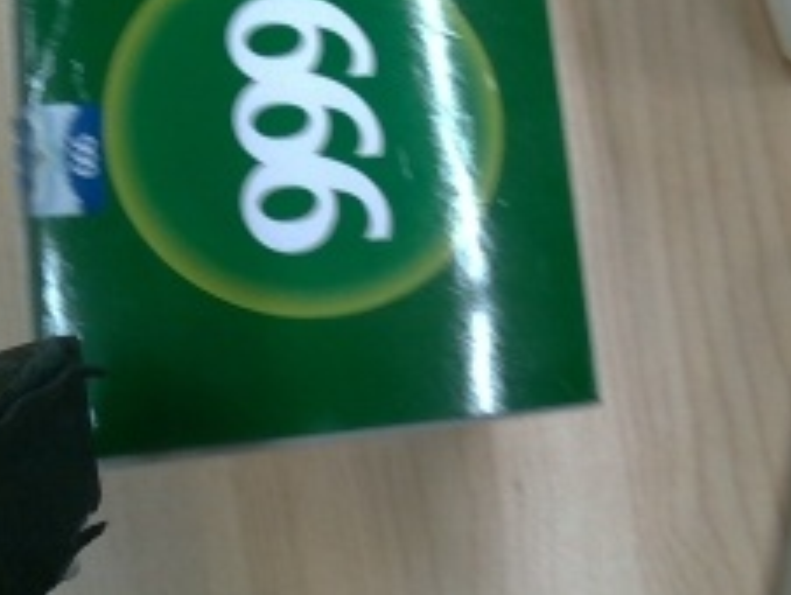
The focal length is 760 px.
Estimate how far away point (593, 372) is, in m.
0.106
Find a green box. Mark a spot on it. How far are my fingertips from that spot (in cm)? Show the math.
Where the fingertips would meet: pixel (464, 362), depth ≈ 11.2 cm
Green box: pixel (306, 267), depth ≈ 10.2 cm
Forward = object depth - fingertip depth = 10.2 - 11.2 = -1.0 cm
Right of the fingertips ≈ -2.2 cm
Down from the fingertips ≈ -1.3 cm
Total distance = √(forward² + right² + down²) = √((-1.0)² + (-2.2)² + (-1.3)²) = 2.7 cm
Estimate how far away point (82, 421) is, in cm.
8.2
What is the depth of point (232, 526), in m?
0.170
